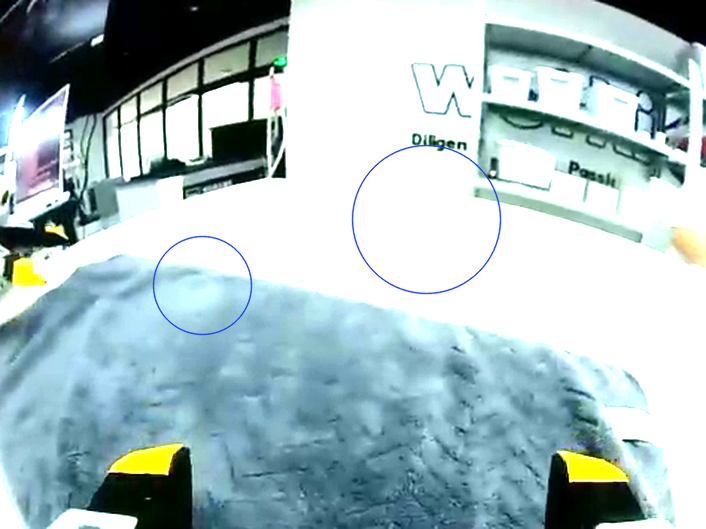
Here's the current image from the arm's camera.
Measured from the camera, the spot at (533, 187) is 186 centimetres away.
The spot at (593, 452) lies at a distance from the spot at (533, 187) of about 215 centimetres.
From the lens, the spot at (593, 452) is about 12 centimetres away.
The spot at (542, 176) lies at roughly 182 centimetres from the camera.
